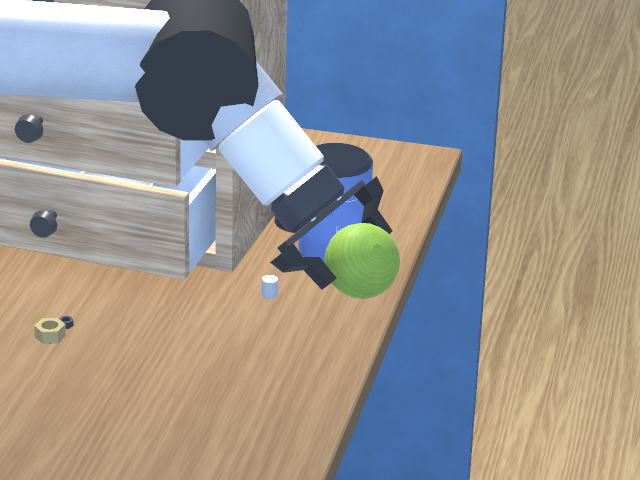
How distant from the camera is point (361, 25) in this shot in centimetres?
249.5

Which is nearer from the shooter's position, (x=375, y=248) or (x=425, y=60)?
(x=375, y=248)

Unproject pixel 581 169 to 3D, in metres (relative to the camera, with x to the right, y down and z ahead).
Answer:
(0.490, -0.132, 3.748)

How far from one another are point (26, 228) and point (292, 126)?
424mm

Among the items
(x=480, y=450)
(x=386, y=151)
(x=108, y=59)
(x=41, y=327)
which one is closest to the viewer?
(x=108, y=59)

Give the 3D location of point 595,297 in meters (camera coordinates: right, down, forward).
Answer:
(0.459, 0.096, 3.333)

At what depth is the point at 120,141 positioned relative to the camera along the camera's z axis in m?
1.92

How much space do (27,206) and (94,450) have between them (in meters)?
0.34

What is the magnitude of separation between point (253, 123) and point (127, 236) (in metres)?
0.34

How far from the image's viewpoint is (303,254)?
2075 millimetres

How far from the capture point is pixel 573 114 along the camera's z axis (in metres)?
3.96

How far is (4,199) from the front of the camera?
201.9 cm

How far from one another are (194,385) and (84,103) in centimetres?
29.0

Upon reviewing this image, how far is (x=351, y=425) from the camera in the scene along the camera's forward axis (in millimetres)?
1837

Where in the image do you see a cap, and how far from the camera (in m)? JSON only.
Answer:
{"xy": [269, 286], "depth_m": 1.998}

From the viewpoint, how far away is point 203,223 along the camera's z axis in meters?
2.03

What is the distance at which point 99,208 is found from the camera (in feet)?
6.52

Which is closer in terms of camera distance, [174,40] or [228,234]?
[174,40]
